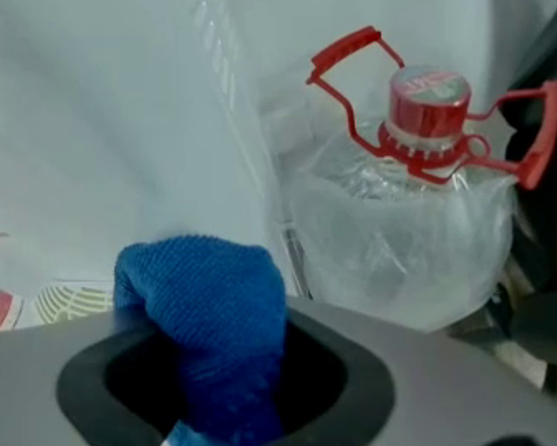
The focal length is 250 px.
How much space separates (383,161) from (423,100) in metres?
0.06

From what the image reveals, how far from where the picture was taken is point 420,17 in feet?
0.73

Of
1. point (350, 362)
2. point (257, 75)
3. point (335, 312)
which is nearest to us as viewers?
point (350, 362)

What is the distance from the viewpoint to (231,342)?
0.237 ft

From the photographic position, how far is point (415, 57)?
262 mm

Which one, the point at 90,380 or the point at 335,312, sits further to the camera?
the point at 335,312

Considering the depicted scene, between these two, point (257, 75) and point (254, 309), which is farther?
point (257, 75)

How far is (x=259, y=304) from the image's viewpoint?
7.7 cm

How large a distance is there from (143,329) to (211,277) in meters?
0.03

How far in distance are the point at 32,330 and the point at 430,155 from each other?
235mm

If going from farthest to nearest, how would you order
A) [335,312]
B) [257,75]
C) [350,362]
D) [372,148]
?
[257,75]
[372,148]
[335,312]
[350,362]

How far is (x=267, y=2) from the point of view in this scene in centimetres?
19.7

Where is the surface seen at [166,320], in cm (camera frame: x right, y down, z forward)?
(-3.3, 3.1, 7.1)

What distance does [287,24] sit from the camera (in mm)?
219

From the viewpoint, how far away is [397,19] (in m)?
0.22

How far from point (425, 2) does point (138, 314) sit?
37.7cm

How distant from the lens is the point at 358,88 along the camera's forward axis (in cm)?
29.2

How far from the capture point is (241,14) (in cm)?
20.3

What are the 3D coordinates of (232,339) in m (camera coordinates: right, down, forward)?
(-0.012, 0.035, 0.072)

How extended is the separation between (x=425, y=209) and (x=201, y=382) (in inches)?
7.14

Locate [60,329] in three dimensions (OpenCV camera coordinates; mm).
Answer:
(-66, 38, 61)

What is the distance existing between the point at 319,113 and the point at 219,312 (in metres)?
0.31

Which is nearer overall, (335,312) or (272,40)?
(335,312)
